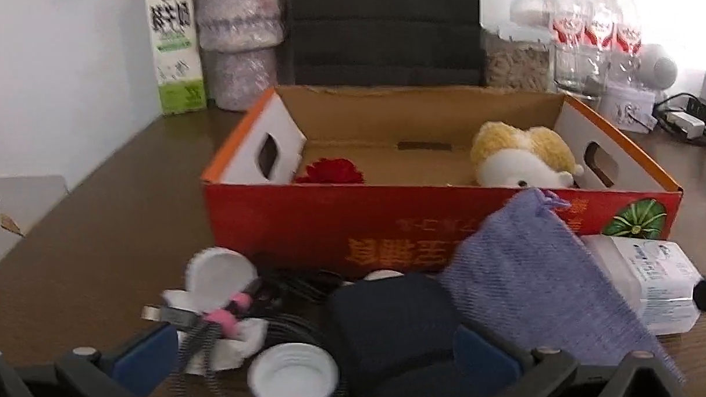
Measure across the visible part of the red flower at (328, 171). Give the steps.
Physical size ≈ 4.7 cm
Edge pixels: (304, 171), (360, 171)
Size in pixels = 360 − 304 = 56 px
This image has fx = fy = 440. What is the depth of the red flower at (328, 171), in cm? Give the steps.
Distance from the camera = focal length × physical size / size in pixels = 440 × 4.7 / 56 = 36.9 cm
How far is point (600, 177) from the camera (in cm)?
33.4
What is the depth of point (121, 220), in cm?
37.5
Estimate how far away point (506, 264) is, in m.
0.208
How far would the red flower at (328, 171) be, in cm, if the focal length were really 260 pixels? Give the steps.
Distance from the camera = focal length × physical size / size in pixels = 260 × 4.7 / 56 = 21.8 cm
